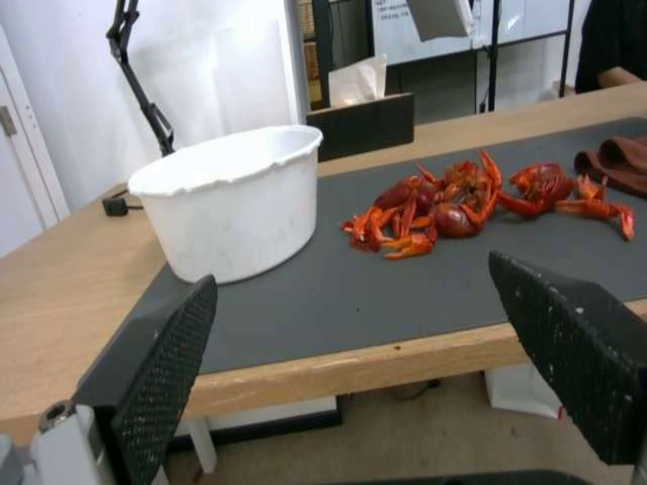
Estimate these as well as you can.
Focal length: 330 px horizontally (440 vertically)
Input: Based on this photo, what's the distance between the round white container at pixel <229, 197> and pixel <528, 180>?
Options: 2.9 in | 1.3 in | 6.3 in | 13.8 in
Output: 13.8 in
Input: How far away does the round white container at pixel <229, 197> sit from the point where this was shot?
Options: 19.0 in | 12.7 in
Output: 12.7 in
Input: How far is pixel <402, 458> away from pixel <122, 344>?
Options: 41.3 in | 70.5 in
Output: 41.3 in
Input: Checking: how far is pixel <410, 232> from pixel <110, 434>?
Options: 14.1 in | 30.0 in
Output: 14.1 in
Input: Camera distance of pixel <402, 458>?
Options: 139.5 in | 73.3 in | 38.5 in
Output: 38.5 in
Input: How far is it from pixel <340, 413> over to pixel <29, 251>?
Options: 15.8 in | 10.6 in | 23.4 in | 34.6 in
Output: 34.6 in
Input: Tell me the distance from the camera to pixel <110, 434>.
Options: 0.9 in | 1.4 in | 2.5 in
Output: 2.5 in
